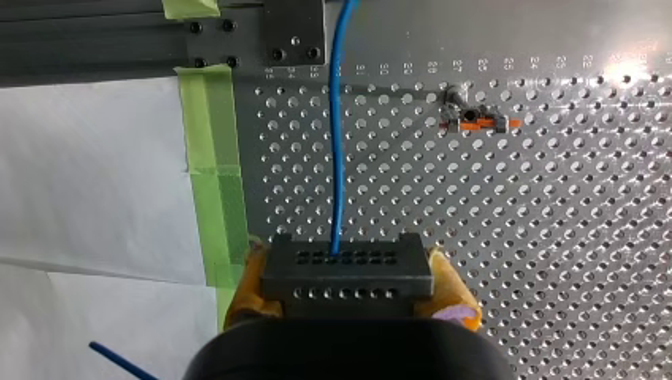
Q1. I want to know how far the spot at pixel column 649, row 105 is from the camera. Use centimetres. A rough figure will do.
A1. It's 38 centimetres away.

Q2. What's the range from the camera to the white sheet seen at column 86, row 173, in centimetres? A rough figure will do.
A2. About 47 centimetres from the camera.

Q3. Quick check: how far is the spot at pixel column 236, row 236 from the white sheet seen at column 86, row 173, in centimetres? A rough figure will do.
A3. Straight line: 16 centimetres.

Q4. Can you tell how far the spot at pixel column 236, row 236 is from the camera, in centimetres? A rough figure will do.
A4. Estimated at 47 centimetres.

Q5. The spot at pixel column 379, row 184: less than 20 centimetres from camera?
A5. No.

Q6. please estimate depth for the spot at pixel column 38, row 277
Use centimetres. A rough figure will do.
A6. Roughly 52 centimetres from the viewpoint.

